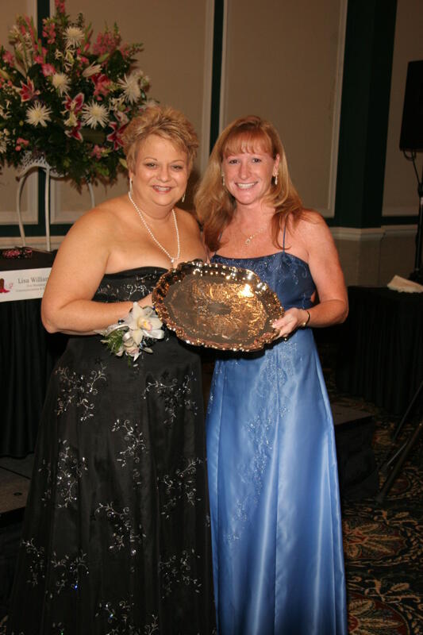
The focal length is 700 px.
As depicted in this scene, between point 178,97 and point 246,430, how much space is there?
392 centimetres

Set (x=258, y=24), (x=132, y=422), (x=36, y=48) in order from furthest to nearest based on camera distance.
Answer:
(x=258, y=24)
(x=36, y=48)
(x=132, y=422)

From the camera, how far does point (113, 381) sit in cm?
204

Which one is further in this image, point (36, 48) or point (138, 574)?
point (36, 48)

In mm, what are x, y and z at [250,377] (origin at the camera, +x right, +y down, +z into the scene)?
(128, 198, 2326)

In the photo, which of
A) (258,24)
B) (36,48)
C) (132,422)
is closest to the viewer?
(132,422)

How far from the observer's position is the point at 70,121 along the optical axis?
3.14 metres

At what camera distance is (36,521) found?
2184 millimetres

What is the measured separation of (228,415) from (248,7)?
4.65 meters

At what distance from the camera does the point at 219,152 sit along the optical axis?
2.38 meters

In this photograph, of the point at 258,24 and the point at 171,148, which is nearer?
the point at 171,148

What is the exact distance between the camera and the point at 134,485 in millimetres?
2055

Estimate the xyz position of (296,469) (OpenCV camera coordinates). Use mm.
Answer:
(275, 493, 2283)

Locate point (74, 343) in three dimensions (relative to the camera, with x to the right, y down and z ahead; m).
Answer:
(-0.42, 0.08, 2.13)

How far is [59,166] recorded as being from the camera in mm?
3355

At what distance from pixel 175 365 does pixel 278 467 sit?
51 cm

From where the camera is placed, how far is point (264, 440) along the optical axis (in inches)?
90.3

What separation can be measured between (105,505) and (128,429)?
9.1 inches

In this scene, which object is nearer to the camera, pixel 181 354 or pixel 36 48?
pixel 181 354

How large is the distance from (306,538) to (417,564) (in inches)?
43.0

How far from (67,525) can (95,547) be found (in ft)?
0.34

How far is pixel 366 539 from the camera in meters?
3.37

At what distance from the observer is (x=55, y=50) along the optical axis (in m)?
3.20
